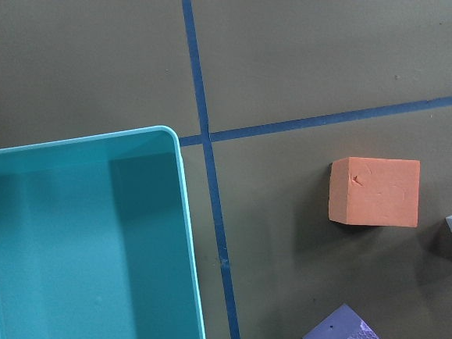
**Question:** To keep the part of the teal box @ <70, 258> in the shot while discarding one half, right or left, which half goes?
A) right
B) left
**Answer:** A

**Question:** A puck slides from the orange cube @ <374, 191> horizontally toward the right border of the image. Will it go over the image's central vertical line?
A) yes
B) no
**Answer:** B

